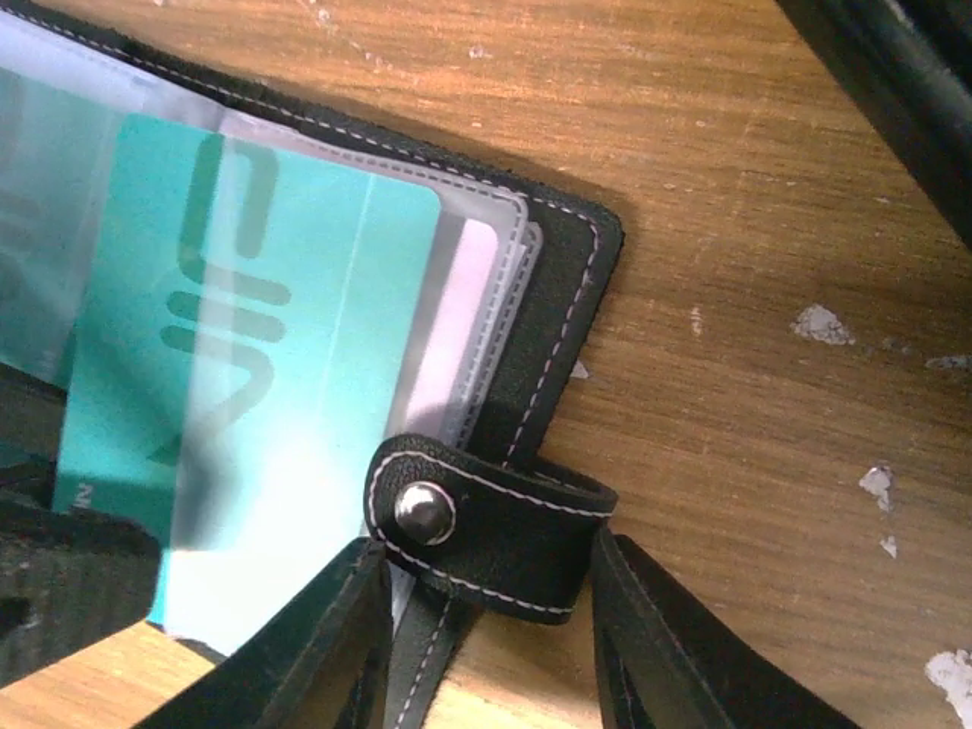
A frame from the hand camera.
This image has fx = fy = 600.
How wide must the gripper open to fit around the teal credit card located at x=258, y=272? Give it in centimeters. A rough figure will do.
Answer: It's about 5 centimeters across.
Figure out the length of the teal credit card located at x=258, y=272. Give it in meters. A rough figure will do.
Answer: Around 0.08 meters, longest side.
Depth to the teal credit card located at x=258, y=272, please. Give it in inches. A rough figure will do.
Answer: It's 4 inches away.
